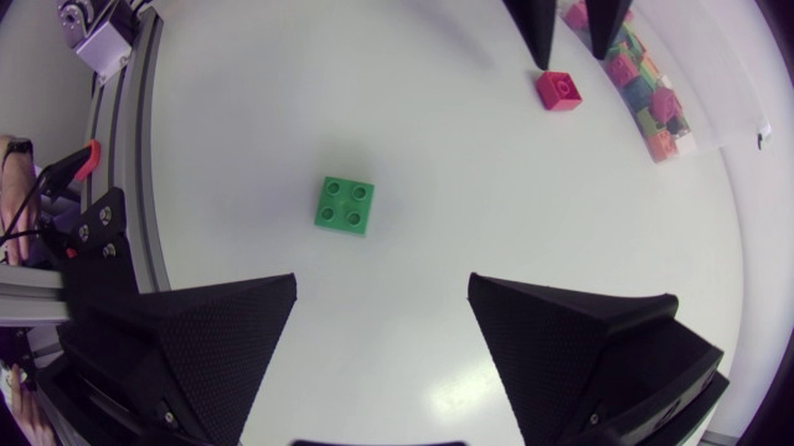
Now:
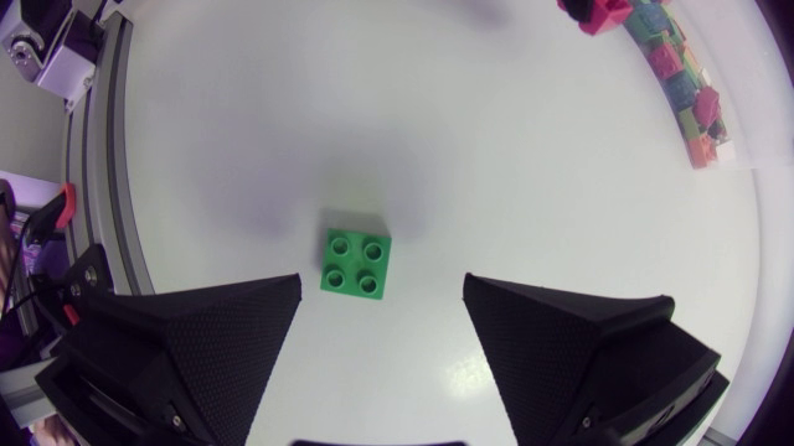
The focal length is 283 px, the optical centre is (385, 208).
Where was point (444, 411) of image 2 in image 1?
[420, 362]
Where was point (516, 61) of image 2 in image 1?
[480, 68]
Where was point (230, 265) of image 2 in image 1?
[236, 214]
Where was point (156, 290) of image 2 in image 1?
[162, 240]
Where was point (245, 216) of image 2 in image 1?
[255, 173]
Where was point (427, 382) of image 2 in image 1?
[403, 326]
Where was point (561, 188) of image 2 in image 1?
[517, 163]
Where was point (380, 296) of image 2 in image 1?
[362, 230]
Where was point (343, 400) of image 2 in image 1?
[323, 344]
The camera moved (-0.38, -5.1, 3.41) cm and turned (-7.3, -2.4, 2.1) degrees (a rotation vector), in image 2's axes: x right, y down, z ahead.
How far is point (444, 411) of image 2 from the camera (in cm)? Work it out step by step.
In image 1: (420, 362)
Lens distortion: too large to triangulate
Estimated depth: about 14.4 cm
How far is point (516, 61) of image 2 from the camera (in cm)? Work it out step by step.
In image 1: (480, 68)
Lens distortion: too large to triangulate
Estimated depth: about 16.3 cm
